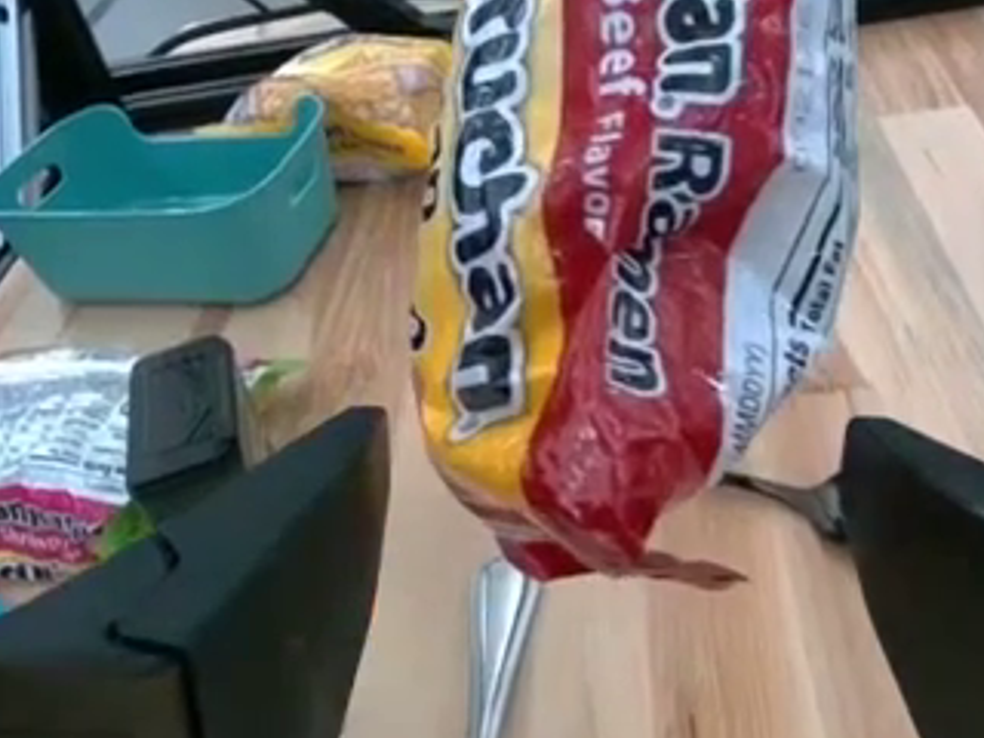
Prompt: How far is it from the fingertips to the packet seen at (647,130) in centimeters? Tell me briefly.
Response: I estimate 3.6 cm.

